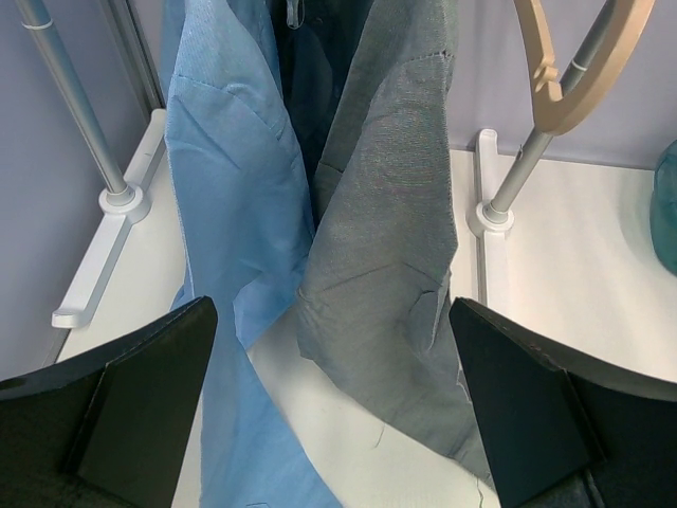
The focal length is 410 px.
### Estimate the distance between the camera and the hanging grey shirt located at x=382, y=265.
25.4 centimetres

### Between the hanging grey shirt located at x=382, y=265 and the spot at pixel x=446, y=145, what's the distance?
10.0 centimetres

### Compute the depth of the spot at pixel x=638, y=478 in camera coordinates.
6.2 centimetres

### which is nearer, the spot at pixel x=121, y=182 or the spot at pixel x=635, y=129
the spot at pixel x=121, y=182

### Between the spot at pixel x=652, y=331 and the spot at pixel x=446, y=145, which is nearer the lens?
the spot at pixel x=446, y=145

